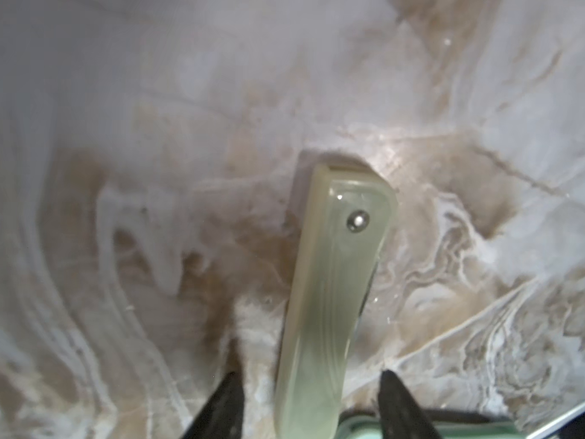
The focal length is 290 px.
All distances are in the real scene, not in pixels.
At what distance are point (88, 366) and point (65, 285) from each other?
0.028 metres

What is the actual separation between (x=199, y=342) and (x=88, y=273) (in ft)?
0.113

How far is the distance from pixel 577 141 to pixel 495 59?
0.036 metres

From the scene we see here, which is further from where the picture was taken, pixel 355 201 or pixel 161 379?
pixel 161 379

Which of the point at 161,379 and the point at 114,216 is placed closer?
the point at 114,216

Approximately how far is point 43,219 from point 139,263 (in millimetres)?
21

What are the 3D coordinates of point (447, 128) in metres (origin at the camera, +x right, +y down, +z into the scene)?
(0.039, -0.021, 0.069)

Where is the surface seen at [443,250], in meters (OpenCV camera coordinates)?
(0.046, 0.009, 0.085)

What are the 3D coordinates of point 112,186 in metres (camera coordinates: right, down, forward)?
(-0.040, -0.007, 0.067)

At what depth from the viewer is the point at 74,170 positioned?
0.214 ft

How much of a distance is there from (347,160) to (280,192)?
18mm

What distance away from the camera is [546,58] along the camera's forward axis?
6.4 centimetres

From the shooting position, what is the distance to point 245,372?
97 mm

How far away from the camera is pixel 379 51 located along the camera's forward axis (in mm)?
60

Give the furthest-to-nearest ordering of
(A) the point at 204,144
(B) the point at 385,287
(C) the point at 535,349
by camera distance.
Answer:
1. (C) the point at 535,349
2. (B) the point at 385,287
3. (A) the point at 204,144

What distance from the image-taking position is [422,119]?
0.067m

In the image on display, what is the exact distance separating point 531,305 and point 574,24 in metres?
0.084

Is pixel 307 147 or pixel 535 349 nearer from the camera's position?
pixel 307 147

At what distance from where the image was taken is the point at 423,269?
0.087 metres

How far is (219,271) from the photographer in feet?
0.261

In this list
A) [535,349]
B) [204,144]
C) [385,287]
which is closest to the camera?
[204,144]

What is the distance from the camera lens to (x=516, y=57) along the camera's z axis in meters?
0.063

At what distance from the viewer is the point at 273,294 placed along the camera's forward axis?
85 millimetres
